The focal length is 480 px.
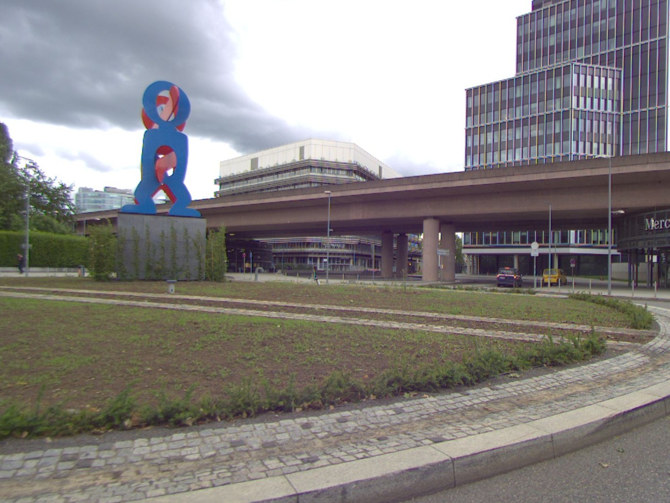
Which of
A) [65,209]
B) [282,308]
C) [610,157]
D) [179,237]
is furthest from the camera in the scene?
[65,209]

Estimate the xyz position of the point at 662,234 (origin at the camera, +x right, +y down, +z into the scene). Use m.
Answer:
(30.32, -1.54, 42.61)

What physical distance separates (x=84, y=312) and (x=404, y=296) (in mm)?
7796

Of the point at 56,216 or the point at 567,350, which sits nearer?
the point at 567,350

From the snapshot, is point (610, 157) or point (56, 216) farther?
point (56, 216)

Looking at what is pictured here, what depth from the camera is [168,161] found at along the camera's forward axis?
64.6ft

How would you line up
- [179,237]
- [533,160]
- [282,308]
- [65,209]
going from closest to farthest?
[282,308]
[179,237]
[533,160]
[65,209]

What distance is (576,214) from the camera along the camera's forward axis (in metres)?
62.2

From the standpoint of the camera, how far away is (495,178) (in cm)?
4973

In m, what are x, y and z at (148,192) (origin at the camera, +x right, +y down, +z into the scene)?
(-7.60, -2.32, 20.55)

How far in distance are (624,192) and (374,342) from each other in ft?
158

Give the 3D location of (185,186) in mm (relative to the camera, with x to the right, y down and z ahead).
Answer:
(-5785, -2430, 19355)

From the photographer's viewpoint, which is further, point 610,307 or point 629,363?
point 610,307

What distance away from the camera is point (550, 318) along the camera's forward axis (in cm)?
1008

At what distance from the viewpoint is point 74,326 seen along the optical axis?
23.6 ft

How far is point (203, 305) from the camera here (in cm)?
1020

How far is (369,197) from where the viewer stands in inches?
2551

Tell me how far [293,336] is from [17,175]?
2390 inches

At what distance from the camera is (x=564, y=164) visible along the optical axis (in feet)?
149

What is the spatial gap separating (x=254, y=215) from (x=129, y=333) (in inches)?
2884

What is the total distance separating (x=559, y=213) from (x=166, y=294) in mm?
53267

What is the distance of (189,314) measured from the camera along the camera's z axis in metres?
8.93

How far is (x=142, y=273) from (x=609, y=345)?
1501 centimetres
